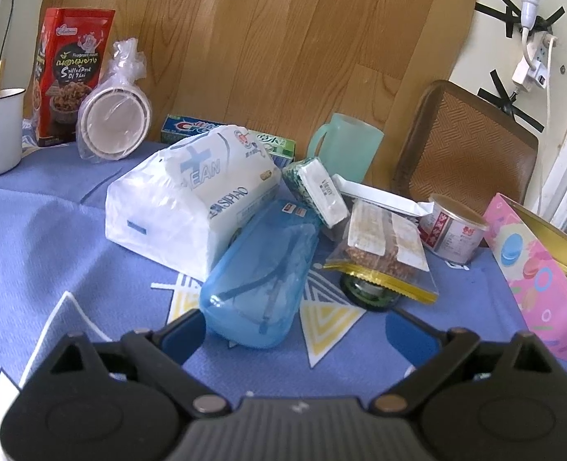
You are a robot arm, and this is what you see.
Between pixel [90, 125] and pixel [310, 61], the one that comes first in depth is pixel [90, 125].
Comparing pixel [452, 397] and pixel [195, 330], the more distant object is pixel [195, 330].
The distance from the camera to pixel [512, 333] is twenty-one centimetres.
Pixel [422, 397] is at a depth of six centimetres.
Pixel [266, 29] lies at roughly thirty-nine centimetres from the camera.
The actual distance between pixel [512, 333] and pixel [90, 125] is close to forty-nine centimetres.
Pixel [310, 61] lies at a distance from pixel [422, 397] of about forty-eight centimetres.
